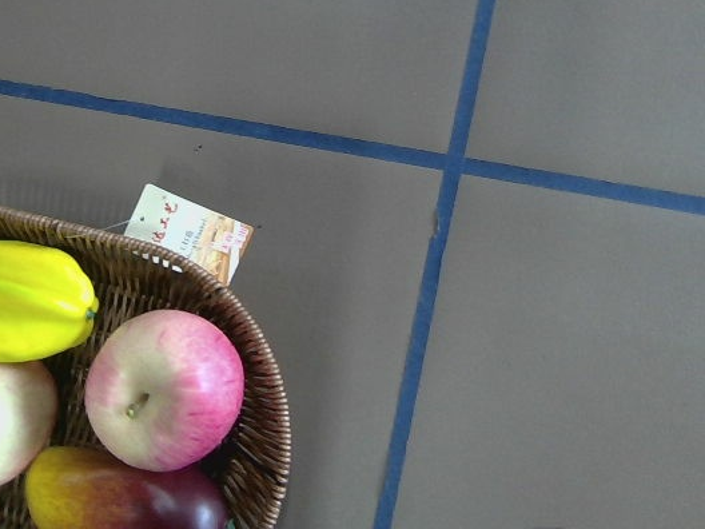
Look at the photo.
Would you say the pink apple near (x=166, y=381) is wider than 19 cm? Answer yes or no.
No

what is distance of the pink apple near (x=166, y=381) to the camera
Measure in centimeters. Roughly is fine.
30 cm

